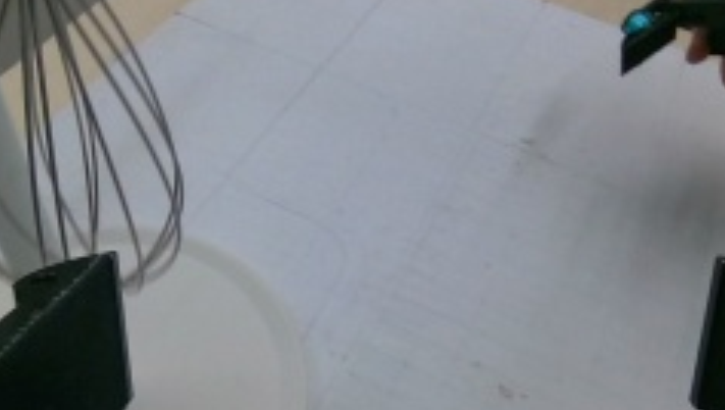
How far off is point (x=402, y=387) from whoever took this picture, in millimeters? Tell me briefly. The range from the camera to point (x=402, y=387) is 350 mm.
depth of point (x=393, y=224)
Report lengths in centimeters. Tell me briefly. Point (x=393, y=224) appears at a camera distance of 42.2 cm.
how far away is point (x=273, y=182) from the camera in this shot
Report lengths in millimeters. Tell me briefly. Seen from the camera, point (x=273, y=182) lies at a depth of 434 mm.
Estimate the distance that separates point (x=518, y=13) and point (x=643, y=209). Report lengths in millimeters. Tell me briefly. The 3D distance between point (x=518, y=13) and point (x=643, y=209) comes to 222 mm.
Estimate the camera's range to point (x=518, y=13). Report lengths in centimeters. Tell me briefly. From where the picture was taken, point (x=518, y=13) is about 59.1 cm away.
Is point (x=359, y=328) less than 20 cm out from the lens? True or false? False.
